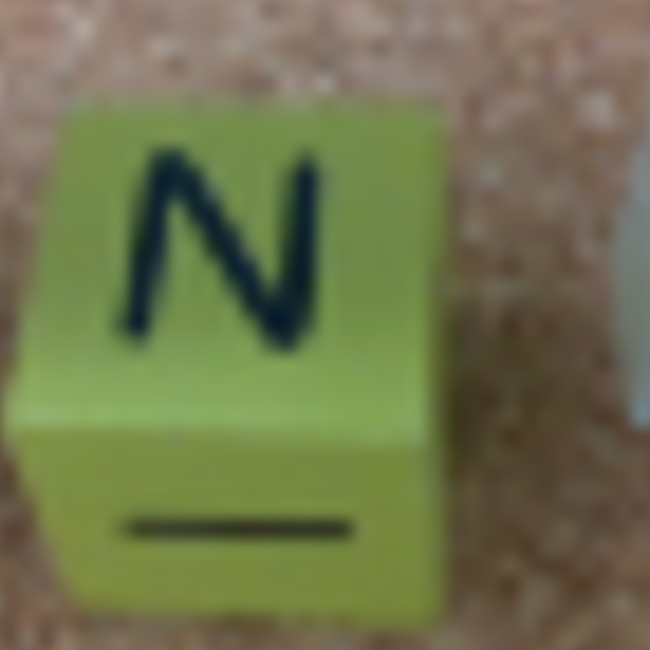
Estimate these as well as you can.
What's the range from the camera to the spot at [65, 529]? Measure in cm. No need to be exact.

Approximately 17 centimeters

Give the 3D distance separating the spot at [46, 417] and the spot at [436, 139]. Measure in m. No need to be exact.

Approximately 0.04 meters

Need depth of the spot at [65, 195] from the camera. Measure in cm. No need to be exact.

Approximately 17 centimeters

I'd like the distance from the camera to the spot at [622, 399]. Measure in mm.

Approximately 191 millimeters

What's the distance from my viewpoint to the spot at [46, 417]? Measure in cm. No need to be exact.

Approximately 16 centimeters

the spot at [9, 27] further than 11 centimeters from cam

Yes

